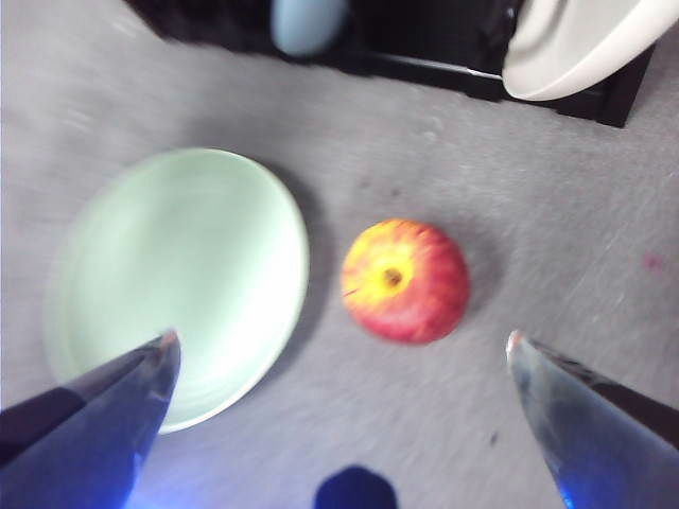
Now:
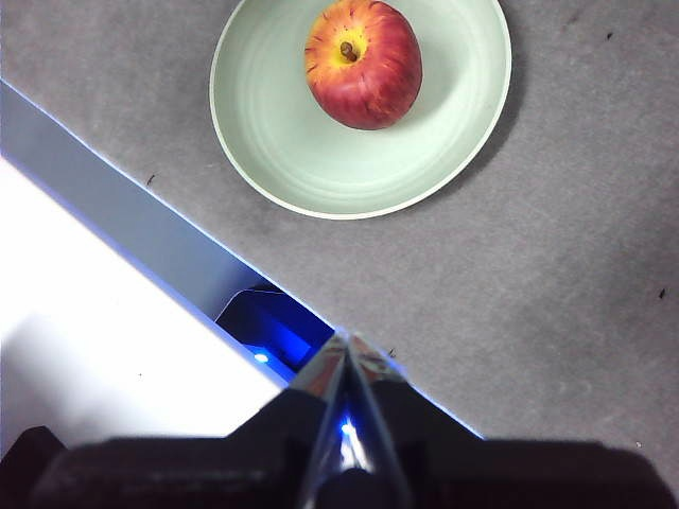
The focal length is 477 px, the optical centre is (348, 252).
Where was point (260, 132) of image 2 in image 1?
[101, 345]
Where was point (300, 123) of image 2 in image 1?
[139, 328]
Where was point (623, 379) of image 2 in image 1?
out of view
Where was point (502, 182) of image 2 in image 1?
[329, 351]
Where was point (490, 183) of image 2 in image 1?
[319, 354]
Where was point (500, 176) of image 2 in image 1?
[326, 345]
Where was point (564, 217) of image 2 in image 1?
[390, 377]
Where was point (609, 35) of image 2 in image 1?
[397, 192]
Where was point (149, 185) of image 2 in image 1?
hidden
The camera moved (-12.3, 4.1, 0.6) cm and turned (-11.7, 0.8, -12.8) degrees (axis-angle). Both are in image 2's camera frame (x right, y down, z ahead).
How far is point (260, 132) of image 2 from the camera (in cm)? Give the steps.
In image 1: (101, 345)
Lens distortion: small
Corrected for the turn = (101, 345) rotated by (11.7, -0.8, 12.8) degrees = (91, 190)
Shift in x = 91 - 260 = -169 px
Pixels from centre = 91 - 348 = -257 px
Depth = (focal length · move right - pixels from centre · move ahead) / shift = (477 · (-12.3) - (-257) · 0.6) / (-169) = (-5867.1 - (-154.2)) / (-169) = -5712.9 / (-169) = 33.8 cm
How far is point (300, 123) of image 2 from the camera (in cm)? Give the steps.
In image 1: (139, 328)
Lens distortion: small
Corrected for the turn = (139, 328) rotated by (11.7, -0.8, 12.8) degrees = (131, 182)
Shift in x = 131 - 300 = -169 px
Pixels from centre = 131 - 348 = -217 px
Depth = (focal length · move right - pixels from centre · move ahead) / shift = (477 · (-12.3) - (-217) · 0.6) / (-169) = (-5867.1 - (-130.2)) / (-169) = -5736.9 / (-169) = 33.9 cm
